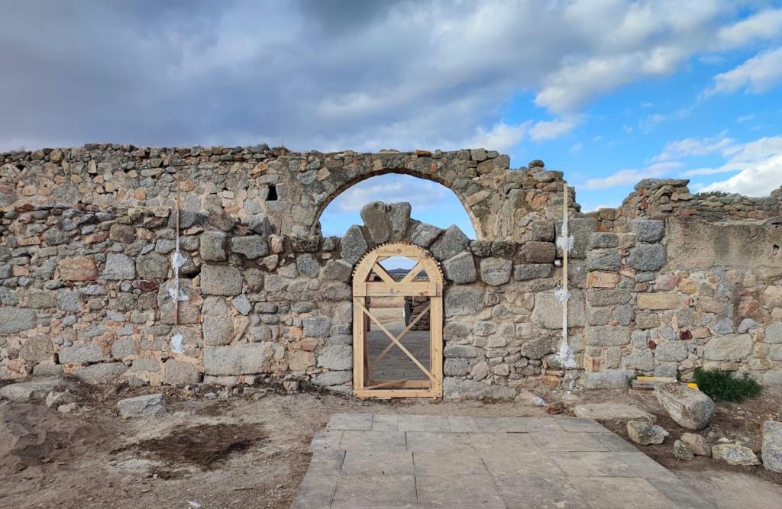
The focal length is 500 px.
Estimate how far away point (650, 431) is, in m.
4.617
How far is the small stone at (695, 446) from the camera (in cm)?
447.1
